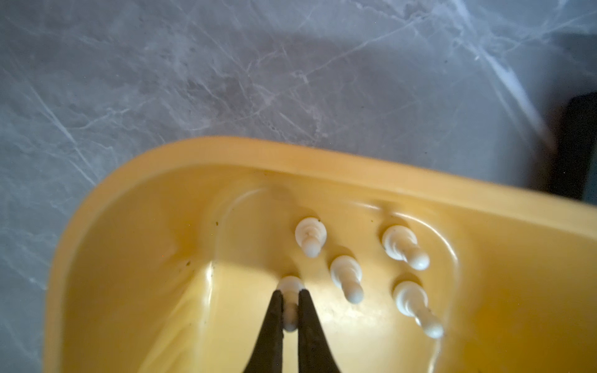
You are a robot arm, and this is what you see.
Operator: What's the end-to-end length of the tiny white plastic pawn located at x=399, y=240? Give it in centimetres.
Robot: roughly 2.2 cm
Operator: Give the depth of the tiny white plastic pawn located at x=399, y=240 relative to the camera. Give it in centimetres.
Robot: roughly 9.8 cm
